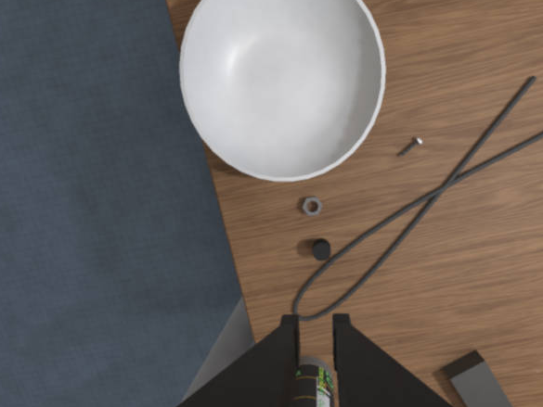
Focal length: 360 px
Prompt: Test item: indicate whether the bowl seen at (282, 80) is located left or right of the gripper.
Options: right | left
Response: left

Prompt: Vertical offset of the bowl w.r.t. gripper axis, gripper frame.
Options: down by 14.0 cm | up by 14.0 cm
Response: up by 14.0 cm

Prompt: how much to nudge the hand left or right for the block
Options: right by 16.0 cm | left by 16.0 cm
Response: right by 16.0 cm

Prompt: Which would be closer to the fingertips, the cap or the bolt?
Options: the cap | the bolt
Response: the cap

